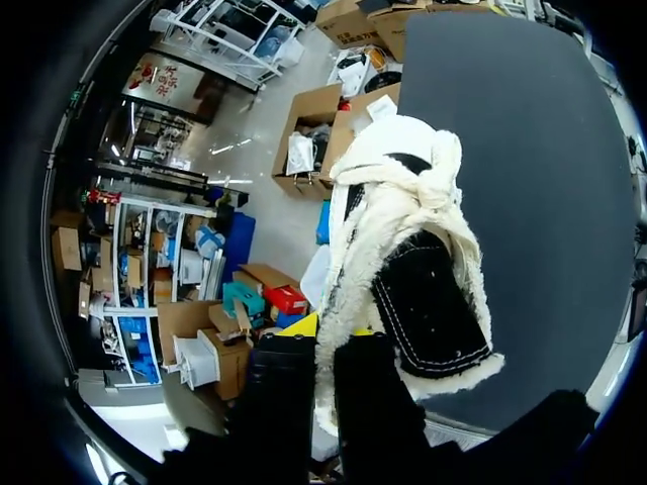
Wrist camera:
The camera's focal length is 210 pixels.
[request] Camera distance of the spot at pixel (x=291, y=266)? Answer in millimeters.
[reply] 1720 millimeters
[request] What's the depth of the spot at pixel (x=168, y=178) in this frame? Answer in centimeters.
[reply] 178.4 centimeters
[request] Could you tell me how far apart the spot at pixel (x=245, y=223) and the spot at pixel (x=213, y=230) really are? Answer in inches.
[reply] 14.3 inches
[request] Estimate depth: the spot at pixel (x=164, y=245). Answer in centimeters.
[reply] 180.0 centimeters
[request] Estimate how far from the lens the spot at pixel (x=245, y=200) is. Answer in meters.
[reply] 2.266 meters
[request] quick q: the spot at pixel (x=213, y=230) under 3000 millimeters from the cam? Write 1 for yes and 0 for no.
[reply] 1
